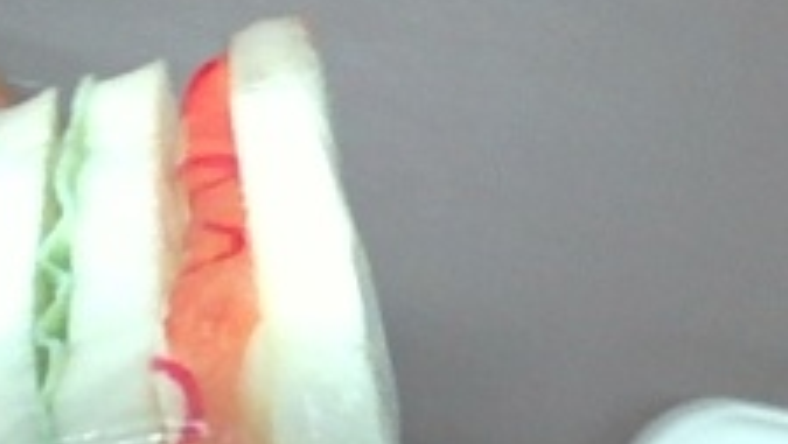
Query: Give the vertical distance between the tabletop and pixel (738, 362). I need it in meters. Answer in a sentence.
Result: Pixel (738, 362) is 0.000 metres above the tabletop.
